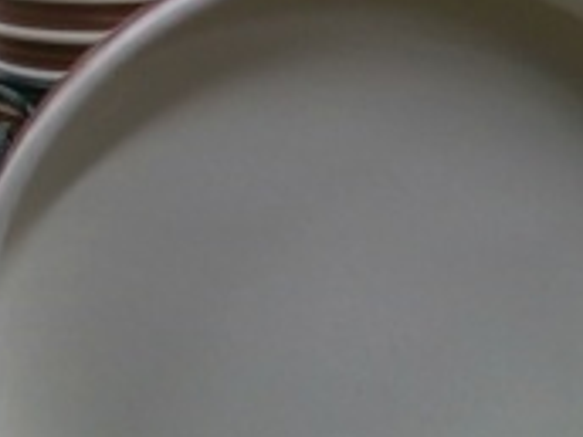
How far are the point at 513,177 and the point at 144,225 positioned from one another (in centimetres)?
4.6

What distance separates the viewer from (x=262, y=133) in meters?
0.089

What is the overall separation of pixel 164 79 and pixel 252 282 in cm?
2.6

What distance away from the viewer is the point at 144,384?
86 millimetres

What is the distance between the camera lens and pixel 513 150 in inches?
3.71

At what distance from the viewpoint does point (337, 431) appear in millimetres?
90

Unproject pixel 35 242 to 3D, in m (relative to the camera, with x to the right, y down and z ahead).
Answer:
(-0.029, 0.003, 0.082)

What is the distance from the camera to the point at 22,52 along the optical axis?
0.799 feet

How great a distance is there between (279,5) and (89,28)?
0.557 feet

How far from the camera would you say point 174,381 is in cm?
8.7

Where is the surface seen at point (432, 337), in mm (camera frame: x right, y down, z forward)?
(17, 14, 92)

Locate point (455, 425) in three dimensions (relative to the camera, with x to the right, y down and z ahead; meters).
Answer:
(0.019, 0.024, 0.092)

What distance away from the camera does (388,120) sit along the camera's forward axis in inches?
3.62

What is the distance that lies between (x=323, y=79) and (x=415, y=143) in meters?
0.014

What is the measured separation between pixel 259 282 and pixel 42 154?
30 millimetres

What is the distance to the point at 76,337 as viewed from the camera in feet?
0.276

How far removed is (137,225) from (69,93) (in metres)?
0.017

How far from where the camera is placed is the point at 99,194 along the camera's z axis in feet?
0.278
